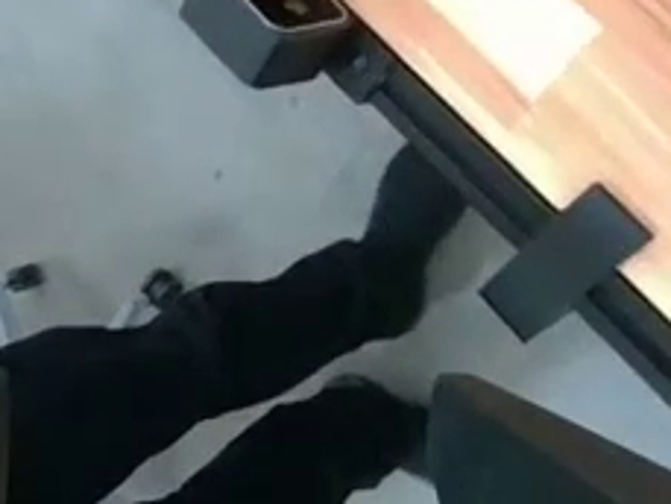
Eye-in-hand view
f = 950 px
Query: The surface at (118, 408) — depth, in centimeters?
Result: Somewhere near 93.5 centimeters.
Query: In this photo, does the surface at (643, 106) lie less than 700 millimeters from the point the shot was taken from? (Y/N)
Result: Y
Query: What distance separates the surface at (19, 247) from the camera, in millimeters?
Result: Looks like 1882 millimeters.
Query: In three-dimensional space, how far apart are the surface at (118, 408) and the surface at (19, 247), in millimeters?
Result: I get 1053 millimeters.
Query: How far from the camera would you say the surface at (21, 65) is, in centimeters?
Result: 175.6 centimeters, roughly.
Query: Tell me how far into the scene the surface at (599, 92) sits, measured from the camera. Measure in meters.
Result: The camera is 0.337 meters from the surface at (599, 92).
